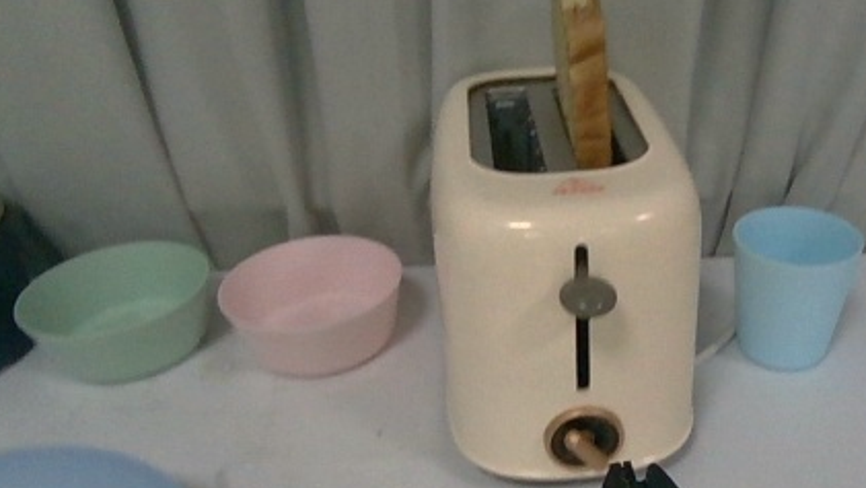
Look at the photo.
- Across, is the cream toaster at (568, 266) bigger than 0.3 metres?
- No
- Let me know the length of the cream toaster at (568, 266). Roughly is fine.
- 0.19 metres
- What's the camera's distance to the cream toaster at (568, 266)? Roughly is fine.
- 0.36 metres
